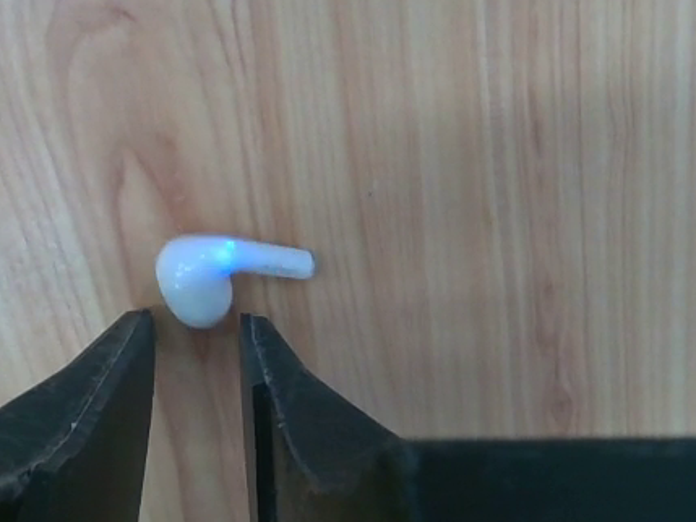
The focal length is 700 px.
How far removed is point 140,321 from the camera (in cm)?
13.3

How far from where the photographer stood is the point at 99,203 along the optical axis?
0.452 ft

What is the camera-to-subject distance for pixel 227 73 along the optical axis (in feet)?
0.441

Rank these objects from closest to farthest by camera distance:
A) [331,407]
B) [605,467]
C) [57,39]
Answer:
[605,467] → [331,407] → [57,39]

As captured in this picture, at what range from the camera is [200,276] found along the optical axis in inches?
5.56

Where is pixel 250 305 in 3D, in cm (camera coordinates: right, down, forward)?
(-2.1, 1.0, 14.9)

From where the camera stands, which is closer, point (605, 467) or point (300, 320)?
point (605, 467)

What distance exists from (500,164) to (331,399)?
0.073 m

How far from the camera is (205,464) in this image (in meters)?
0.159

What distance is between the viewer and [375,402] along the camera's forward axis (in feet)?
0.528

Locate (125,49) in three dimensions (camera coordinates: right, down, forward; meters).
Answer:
(-0.043, -0.041, 0.130)

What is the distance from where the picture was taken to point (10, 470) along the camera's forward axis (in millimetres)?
65

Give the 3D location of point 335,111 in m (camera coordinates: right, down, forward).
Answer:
(-0.003, -0.030, 0.140)

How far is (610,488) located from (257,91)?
0.115 metres

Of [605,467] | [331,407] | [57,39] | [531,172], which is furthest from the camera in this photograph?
[531,172]

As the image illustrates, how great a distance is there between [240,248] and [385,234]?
3.1cm

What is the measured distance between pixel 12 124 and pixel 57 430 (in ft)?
0.251

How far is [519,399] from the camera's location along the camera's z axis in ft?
0.546

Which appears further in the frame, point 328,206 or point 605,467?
point 328,206

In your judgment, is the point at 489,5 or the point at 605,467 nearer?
the point at 605,467

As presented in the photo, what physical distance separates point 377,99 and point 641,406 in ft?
0.307

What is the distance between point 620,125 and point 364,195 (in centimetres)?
5.3

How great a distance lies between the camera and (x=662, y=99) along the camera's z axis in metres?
0.151
